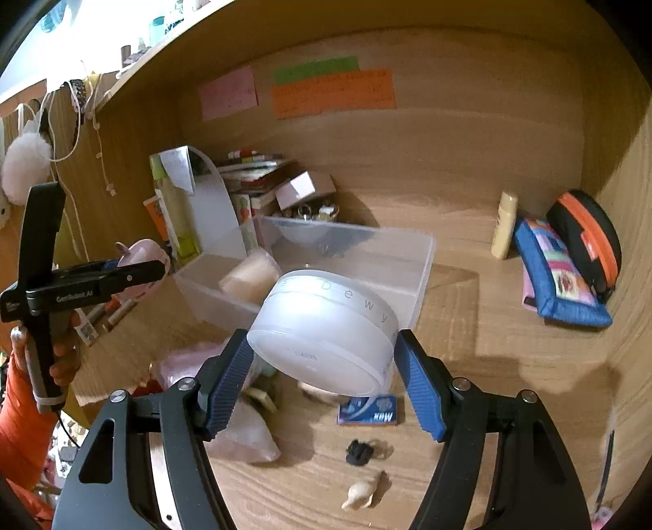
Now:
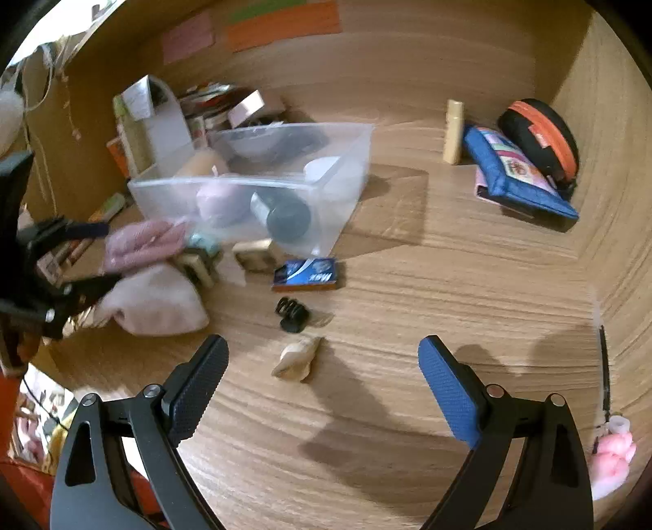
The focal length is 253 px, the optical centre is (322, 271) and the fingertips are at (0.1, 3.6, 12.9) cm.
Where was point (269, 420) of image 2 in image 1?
out of view
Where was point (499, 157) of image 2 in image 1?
[550, 272]
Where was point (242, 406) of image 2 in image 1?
[312, 524]
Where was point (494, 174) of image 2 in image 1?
[545, 295]
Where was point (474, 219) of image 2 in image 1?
[521, 336]
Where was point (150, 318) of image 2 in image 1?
[226, 456]
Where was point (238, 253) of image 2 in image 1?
[305, 390]
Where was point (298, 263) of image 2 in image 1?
[361, 400]
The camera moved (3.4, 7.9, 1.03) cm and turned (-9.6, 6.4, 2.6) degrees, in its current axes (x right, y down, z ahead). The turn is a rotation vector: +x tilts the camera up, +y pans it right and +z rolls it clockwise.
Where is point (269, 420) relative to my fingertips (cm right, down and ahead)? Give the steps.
Same point in image 1: out of view, so can't triangulate
Depth: about 12.1 cm
Right of the camera: about -2.9 cm
Down from the camera: about 8.3 cm
From the fingertips = (right, down, depth) - fingertips = (-2.9, 8.3, 12.1) - (0.1, 3.6, 12.9) = (-3.0, 4.7, -0.8) cm
If I closed now, would that point be between the fingertips? no
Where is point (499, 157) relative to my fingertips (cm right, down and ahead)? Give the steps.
Same point in image 1: (550, 272)
Lens distortion: too large to triangulate
Depth: about 20.2 cm
Right of the camera: about 19.1 cm
Down from the camera: about -12.3 cm
From the fingertips = (right, down, depth) - fingertips = (19.1, -12.3, 20.2) - (0.1, 3.6, 12.9) = (19.0, -15.9, 7.3) cm
If I closed now, would that point be between the fingertips? no
